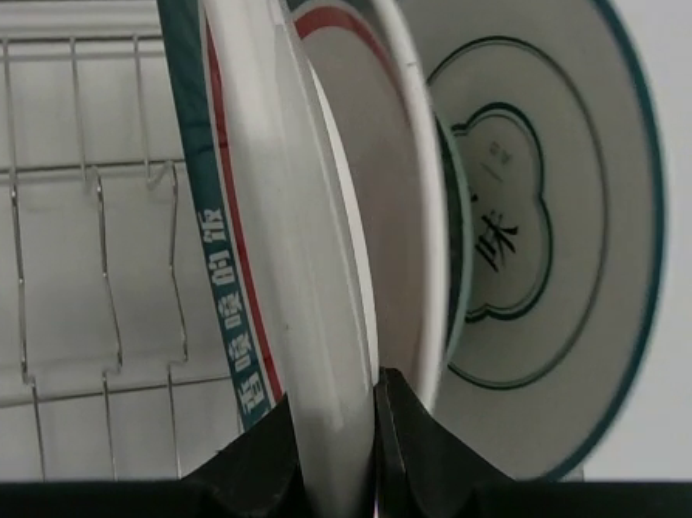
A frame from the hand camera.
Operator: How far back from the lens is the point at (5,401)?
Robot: approx. 0.297 meters
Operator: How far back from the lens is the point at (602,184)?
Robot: approx. 0.172 meters
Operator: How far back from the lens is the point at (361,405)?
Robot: approx. 0.098 meters
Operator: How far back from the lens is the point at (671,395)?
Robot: approx. 0.360 meters
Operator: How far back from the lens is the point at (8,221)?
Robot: approx. 0.307 meters
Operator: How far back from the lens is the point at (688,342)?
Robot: approx. 0.365 meters
